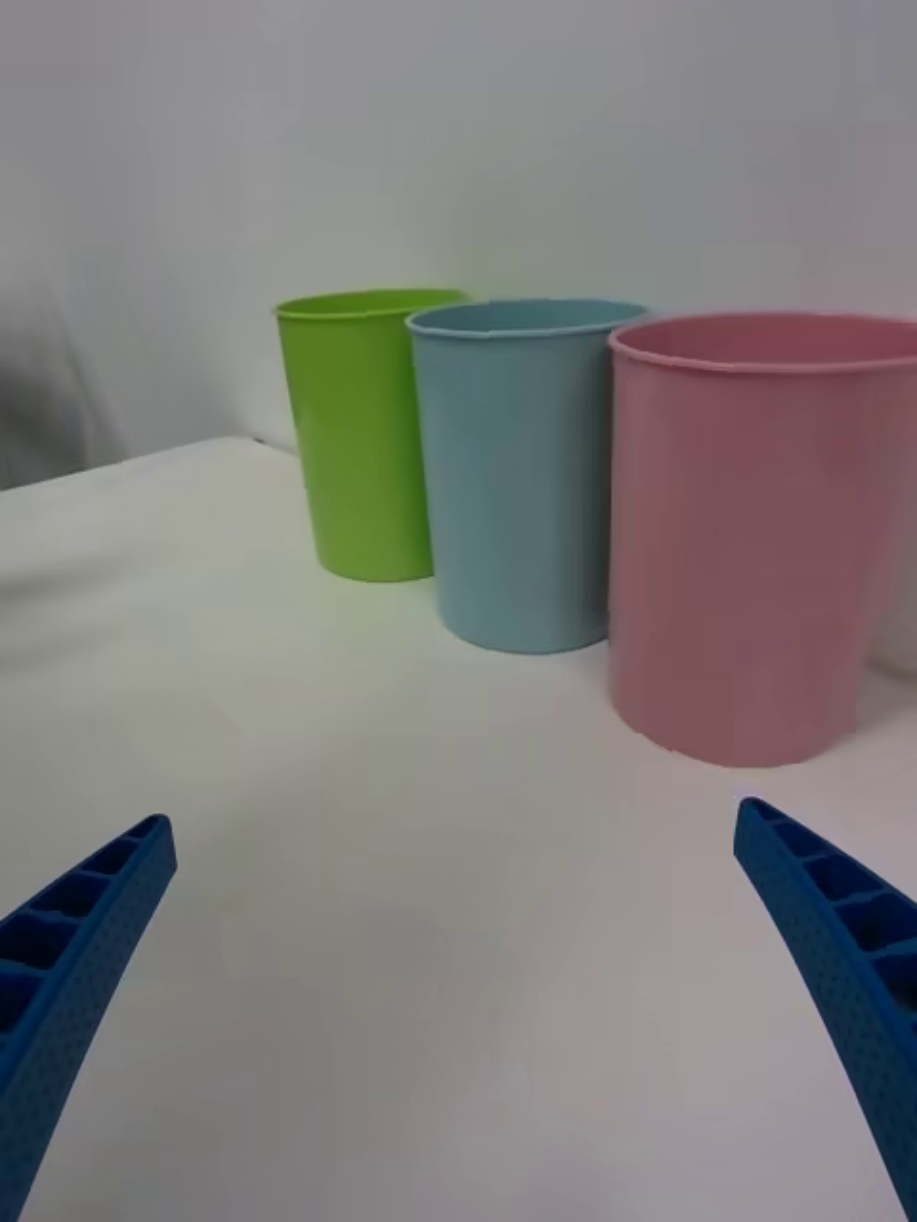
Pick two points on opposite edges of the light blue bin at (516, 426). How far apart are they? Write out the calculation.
Physical size ≈ 26.7 cm
Edge pixels: (526, 300), (526, 652)
Size in the image = 652 - 300 = 352 px
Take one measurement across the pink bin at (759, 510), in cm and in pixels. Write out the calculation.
Physical size ≈ 26.3 cm
Edge pixels: (763, 316), (763, 764)
Size in the image = 764 - 316 = 448 px
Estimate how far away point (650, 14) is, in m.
0.46
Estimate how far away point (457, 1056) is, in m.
0.29
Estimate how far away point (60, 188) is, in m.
1.29
